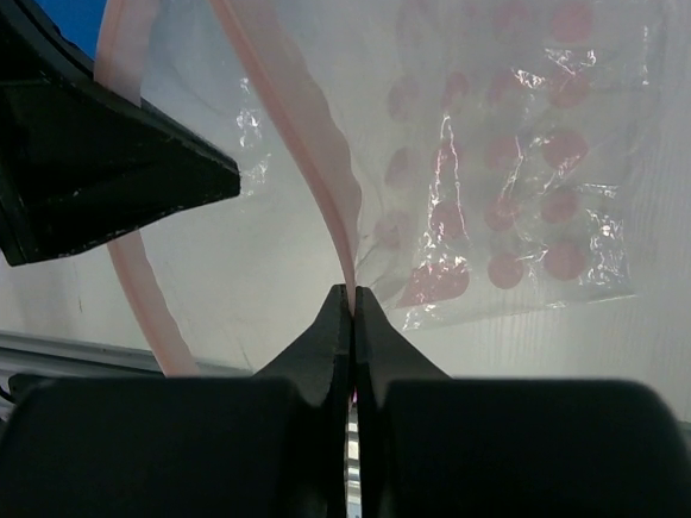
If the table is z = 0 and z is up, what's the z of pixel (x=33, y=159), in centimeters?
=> 24.4
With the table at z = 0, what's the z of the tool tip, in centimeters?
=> 21.8
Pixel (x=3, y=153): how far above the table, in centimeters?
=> 25.2
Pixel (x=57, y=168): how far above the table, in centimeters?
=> 23.8
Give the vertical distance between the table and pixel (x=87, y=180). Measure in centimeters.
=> 22.9
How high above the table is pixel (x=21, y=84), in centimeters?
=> 25.1
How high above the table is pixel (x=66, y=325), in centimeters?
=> 0.0
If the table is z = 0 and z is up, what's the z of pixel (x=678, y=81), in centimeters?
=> 0.0
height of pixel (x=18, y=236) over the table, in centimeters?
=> 24.6
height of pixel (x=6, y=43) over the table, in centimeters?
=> 25.7
